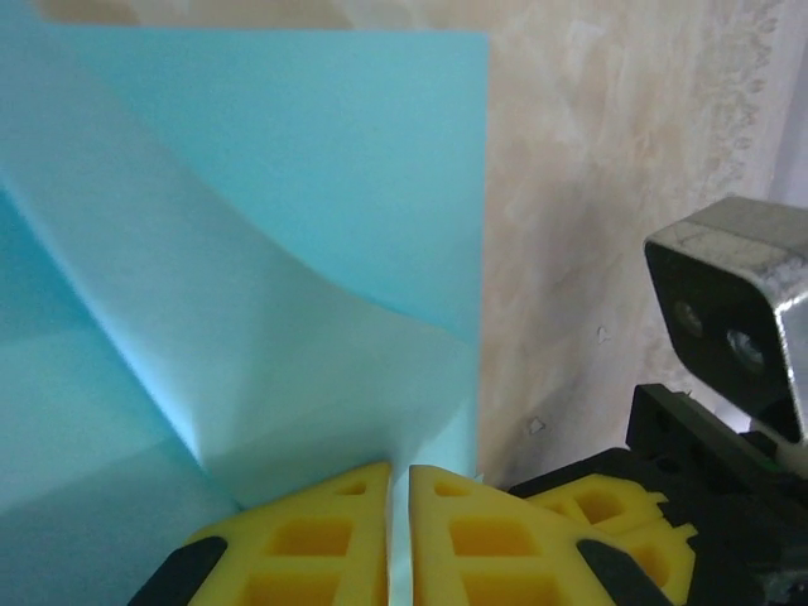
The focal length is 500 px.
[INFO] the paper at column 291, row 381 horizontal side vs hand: left
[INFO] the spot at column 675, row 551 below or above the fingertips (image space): below
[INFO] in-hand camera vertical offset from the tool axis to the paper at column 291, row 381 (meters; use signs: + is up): 0.029
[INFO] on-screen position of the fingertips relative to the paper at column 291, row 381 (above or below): below
